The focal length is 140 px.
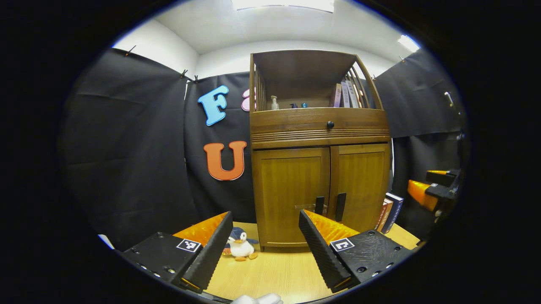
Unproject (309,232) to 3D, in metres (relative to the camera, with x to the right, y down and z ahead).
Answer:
(0.038, 0.085, 0.104)

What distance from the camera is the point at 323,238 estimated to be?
81 millimetres

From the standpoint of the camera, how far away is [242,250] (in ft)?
1.44

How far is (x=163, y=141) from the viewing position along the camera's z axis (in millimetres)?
647

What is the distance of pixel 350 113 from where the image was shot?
1.296 ft

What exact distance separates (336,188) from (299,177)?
5.55 inches

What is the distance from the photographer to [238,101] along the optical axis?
88.6cm

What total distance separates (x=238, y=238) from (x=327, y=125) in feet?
1.93

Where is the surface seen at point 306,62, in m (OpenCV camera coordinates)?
(0.198, -0.551, 0.540)

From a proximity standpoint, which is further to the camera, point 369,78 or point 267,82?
point 267,82

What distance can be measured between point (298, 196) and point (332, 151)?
0.21m

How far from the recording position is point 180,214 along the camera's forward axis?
663 mm

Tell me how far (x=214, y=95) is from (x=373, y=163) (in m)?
1.08

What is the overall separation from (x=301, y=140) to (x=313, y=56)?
1.721 ft

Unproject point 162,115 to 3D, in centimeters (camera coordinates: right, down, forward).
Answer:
(-68.2, -28.5, 62.9)

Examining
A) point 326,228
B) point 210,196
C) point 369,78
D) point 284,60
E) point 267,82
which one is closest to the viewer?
point 326,228

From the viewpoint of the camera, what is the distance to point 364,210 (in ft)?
1.27

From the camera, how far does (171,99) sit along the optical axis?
2.245 feet

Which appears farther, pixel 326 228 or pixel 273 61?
pixel 273 61

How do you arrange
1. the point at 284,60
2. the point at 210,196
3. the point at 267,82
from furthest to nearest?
the point at 210,196 > the point at 267,82 > the point at 284,60

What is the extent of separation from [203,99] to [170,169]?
0.62 metres

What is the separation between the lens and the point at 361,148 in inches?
15.73

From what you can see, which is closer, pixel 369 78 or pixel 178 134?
pixel 369 78
